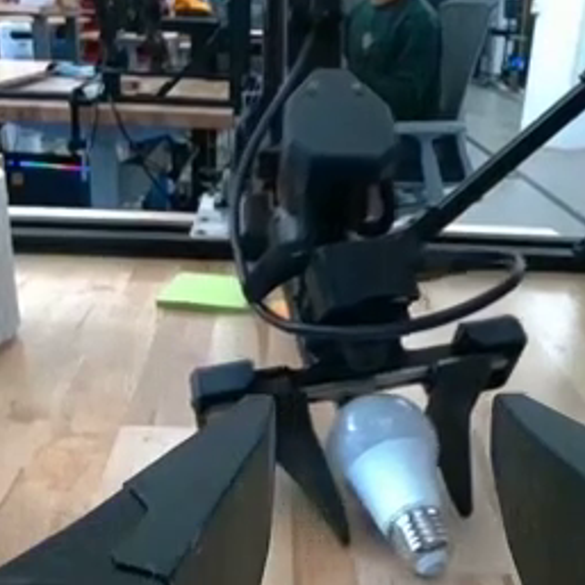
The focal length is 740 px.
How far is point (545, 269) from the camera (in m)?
0.787
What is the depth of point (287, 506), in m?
0.384
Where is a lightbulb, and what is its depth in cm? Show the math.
Pixel: (383, 438)
Edge pixels: (353, 401), (447, 538)
Span in pixels = √((447 − 353)² + (538 − 401)²) = 166 px
Real span ≈ 7.8 cm
Depth = focal length × real span / span in pixels = 740 × 7.8 / 166 = 34.8 cm
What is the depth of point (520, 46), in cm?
498.4
